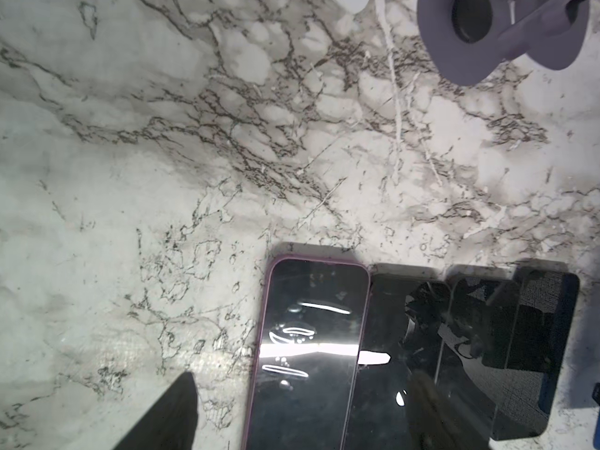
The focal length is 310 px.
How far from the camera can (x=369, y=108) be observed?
209mm

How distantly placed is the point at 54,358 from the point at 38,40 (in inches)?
6.11

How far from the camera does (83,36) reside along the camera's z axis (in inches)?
6.15

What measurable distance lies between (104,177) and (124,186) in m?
0.01

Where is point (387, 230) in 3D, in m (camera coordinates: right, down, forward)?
(0.064, 0.004, 0.227)

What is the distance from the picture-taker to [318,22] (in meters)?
0.19

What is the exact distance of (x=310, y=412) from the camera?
215 mm

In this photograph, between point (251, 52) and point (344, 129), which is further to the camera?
point (344, 129)

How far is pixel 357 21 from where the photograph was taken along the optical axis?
199mm

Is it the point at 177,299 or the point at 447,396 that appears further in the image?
the point at 447,396

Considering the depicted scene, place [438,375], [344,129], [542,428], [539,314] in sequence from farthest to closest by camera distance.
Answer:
[542,428], [539,314], [438,375], [344,129]

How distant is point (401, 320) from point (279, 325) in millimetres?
92

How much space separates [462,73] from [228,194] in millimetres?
190

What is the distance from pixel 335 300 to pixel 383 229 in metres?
0.06

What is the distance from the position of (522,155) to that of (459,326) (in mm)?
142

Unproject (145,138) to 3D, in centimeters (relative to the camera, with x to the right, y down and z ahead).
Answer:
(-8.6, -4.5, 17.1)

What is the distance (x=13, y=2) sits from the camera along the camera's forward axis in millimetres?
146

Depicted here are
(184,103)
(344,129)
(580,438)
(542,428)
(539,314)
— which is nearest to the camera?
(184,103)

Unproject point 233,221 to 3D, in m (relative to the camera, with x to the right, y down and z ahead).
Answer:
(-0.041, -0.002, 0.191)

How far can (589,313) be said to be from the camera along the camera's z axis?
31.1 cm

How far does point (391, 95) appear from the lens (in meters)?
0.21

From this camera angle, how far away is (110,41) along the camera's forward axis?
0.16 m

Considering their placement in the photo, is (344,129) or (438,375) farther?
(438,375)
